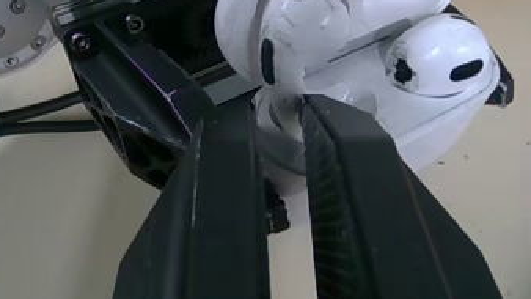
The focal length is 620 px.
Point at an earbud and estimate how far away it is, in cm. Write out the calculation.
Pixel: (439, 60)
Endpoints: (387, 73), (487, 42)
Size in pixels = sqrt((487 - 387)^2 + (73 - 42)^2) = 105 px
Physical size: about 2.1 cm
Depth = focal length * physical size / size in pixels = 620 * 2.1 / 105 = 12.4 cm
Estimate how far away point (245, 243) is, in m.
0.063
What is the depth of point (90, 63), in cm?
15.4
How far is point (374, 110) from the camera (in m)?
0.121
